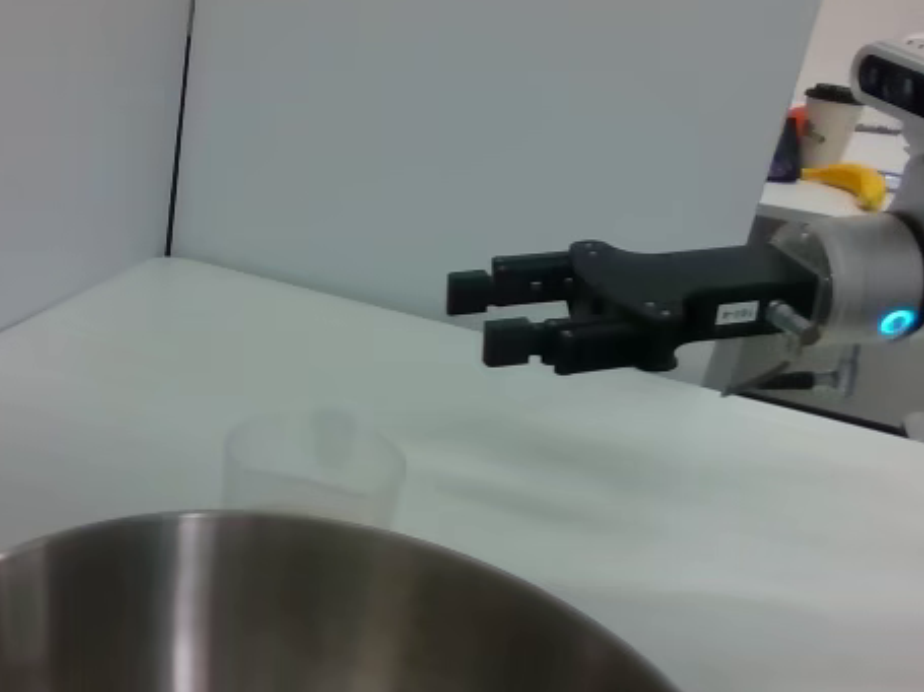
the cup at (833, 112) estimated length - 0.11 m
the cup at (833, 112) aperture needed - 0.07 m
